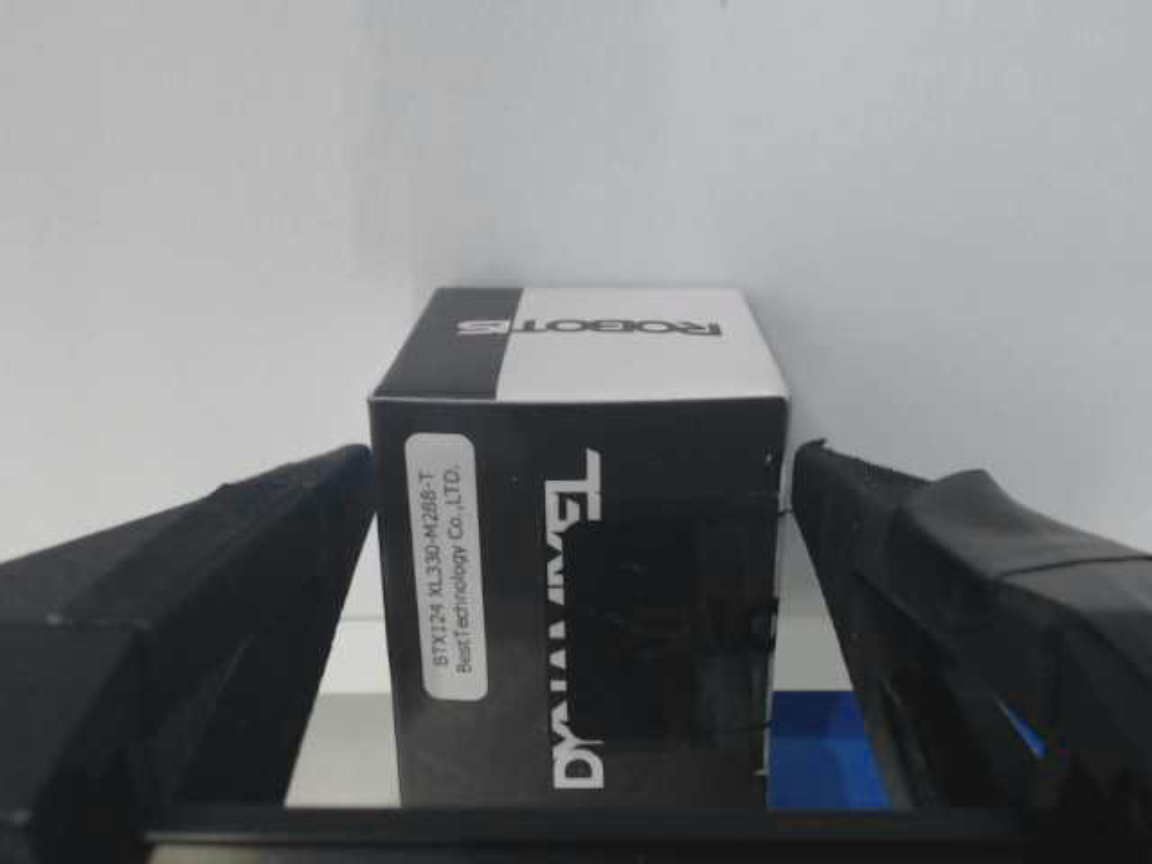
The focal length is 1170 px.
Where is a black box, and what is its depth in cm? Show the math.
Position in the image: (584, 594)
Edge pixels: (381, 547), (777, 545)
Span in the image = √((777 − 381)² + (547 − 545)²) = 396 px
Physical span ≈ 4.7 cm
Depth = focal length × physical span / span in the image = 1170 × 4.7 / 396 = 13.9 cm
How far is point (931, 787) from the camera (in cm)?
12.6
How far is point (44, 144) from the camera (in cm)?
17.5
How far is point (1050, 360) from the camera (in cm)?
18.2
